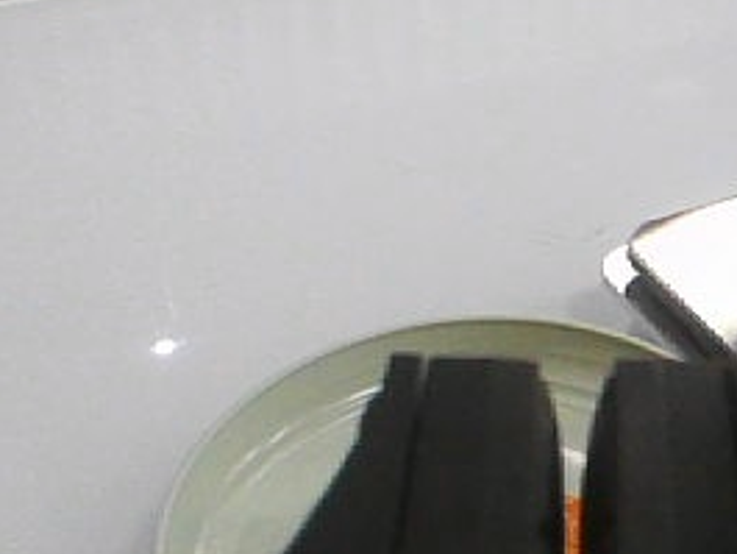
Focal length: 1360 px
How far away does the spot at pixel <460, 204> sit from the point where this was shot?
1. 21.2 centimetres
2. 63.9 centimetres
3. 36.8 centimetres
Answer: 2
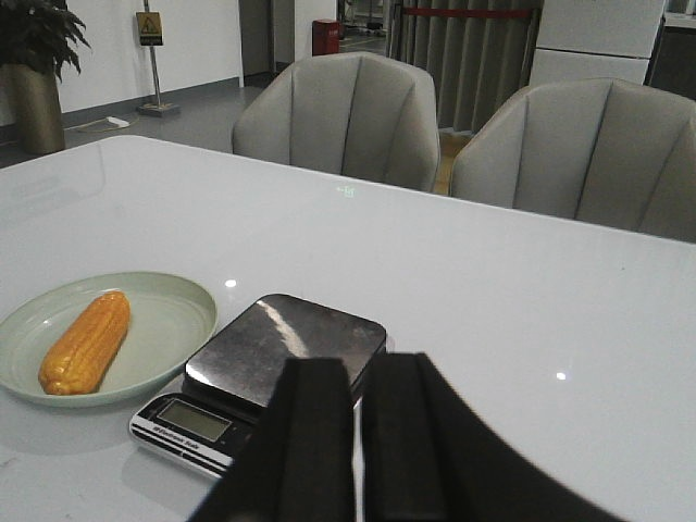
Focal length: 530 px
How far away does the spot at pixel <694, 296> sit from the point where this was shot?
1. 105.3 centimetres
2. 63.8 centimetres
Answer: 2
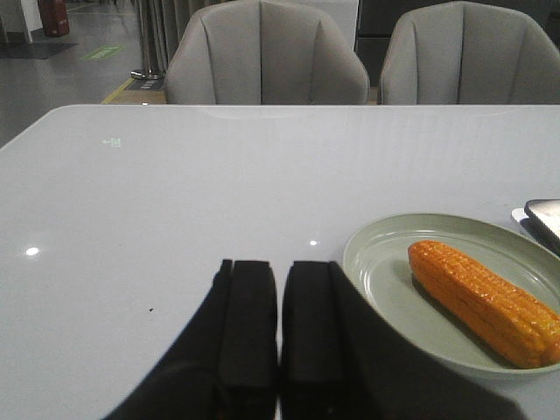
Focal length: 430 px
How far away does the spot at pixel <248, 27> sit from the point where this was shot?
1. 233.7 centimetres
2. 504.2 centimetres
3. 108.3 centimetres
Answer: 3
